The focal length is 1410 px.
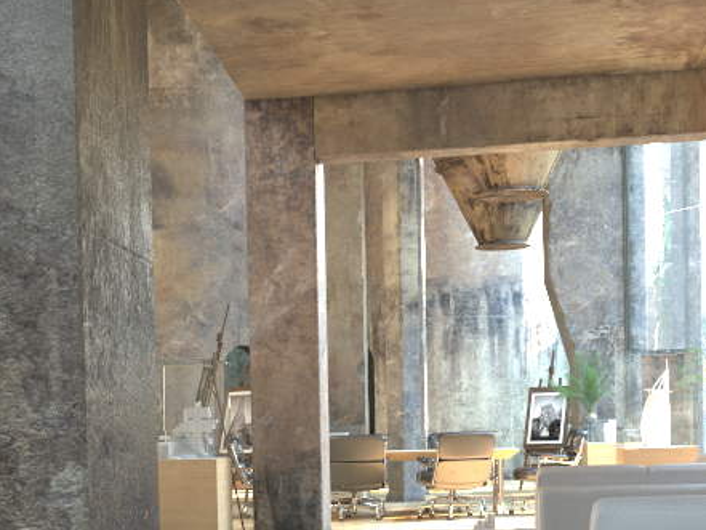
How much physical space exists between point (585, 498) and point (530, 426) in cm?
1489

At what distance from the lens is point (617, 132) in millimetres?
12405

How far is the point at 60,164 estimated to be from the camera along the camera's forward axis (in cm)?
482

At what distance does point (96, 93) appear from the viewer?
16.8 feet

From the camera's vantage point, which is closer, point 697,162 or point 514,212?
point 514,212

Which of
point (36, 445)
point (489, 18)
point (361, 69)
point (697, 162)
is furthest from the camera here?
point (697, 162)

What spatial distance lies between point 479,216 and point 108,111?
54.4 ft

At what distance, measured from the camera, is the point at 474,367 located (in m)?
25.7

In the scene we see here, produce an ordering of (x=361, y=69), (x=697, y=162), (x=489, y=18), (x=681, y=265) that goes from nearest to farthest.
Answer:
(x=489, y=18), (x=361, y=69), (x=697, y=162), (x=681, y=265)

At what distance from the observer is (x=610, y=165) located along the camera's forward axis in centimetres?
1886

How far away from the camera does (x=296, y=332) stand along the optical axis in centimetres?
1245

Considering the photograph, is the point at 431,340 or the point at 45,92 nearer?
the point at 45,92

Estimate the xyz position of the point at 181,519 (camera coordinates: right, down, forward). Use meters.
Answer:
(-1.40, 2.09, 11.41)

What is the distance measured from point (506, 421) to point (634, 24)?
604 inches

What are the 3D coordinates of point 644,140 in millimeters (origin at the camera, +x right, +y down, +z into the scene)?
(2425, -1011, 12516)

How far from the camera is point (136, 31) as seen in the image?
5.81m

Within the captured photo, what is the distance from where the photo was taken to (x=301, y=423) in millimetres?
12345

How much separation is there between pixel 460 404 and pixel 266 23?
627 inches

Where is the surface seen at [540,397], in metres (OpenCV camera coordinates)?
(2.82, 2.03, 21.66)

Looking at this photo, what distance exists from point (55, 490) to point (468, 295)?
21330 mm

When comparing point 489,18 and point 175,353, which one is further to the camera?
point 175,353

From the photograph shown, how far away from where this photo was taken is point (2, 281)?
4.79 metres

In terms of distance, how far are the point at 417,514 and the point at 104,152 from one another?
10721mm
